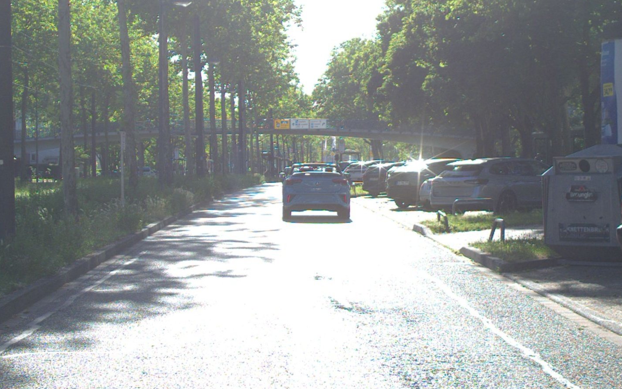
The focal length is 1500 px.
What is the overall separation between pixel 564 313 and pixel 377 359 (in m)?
4.49

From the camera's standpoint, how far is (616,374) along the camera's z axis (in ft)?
36.7

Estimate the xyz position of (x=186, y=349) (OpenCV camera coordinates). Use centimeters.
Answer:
(-102, 126, 1232)

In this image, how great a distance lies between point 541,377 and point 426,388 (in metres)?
1.10

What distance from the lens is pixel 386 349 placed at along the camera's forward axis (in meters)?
12.5

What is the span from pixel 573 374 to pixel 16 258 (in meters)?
8.75

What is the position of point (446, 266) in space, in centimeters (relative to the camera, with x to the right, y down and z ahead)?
(201, 106, 2241)

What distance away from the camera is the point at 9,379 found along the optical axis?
10521 mm

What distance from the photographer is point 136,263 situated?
22.4 m

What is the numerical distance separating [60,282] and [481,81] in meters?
42.5

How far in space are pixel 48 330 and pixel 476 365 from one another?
165 inches

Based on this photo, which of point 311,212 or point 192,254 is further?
point 311,212

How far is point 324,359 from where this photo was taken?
11749 mm

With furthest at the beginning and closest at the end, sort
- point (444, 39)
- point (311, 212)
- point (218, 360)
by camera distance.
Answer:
point (444, 39), point (311, 212), point (218, 360)

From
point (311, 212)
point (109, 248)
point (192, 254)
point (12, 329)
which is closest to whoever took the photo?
point (12, 329)

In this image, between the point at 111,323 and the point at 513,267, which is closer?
the point at 111,323

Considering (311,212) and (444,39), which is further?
(444,39)

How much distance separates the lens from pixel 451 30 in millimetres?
62781

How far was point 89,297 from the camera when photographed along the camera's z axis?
55.0 feet

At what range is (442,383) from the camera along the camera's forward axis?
34.9ft

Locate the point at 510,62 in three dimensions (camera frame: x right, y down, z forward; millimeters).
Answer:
(7501, -4924, 56527)

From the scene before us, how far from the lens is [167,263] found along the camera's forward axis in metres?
22.5

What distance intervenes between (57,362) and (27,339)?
153 centimetres
